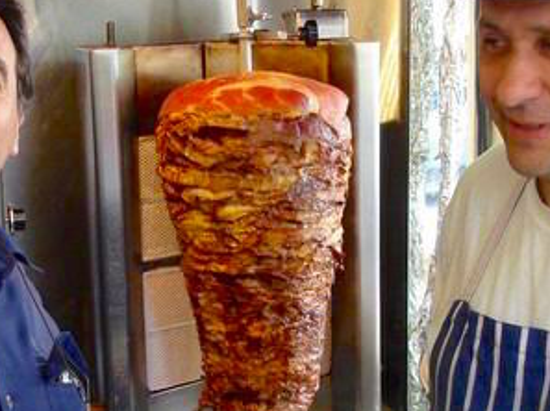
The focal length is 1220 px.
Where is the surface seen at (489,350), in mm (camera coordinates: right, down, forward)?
(301, 204, 1705)

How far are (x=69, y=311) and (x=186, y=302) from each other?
0.35 m

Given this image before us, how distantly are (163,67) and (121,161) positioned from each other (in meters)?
0.21

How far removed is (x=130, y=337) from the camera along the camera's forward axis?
7.76ft

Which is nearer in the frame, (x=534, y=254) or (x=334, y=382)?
(x=534, y=254)

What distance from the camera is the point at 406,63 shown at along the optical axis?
9.37 feet

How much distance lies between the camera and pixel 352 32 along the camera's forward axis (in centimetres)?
286

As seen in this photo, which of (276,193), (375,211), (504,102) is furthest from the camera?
(375,211)

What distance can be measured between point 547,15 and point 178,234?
0.85 metres

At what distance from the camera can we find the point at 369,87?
7.70ft

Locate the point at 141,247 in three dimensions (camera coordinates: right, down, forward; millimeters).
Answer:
(-262, 82, 2387)

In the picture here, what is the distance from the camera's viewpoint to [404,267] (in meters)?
2.86

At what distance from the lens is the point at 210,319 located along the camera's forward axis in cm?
218

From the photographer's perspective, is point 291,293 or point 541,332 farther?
point 291,293

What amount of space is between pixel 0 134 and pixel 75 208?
1.11m

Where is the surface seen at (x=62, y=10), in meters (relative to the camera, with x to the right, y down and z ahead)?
(-0.46, -0.42, 2.63)

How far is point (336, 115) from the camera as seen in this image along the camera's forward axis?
6.97 feet

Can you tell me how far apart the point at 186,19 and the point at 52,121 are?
1.23 feet

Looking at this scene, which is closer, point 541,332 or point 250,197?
point 541,332

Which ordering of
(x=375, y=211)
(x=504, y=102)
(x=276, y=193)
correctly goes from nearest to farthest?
(x=504, y=102) < (x=276, y=193) < (x=375, y=211)

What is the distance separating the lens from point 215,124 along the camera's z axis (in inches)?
80.0

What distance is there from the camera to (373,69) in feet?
7.71

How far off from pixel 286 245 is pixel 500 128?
56 cm
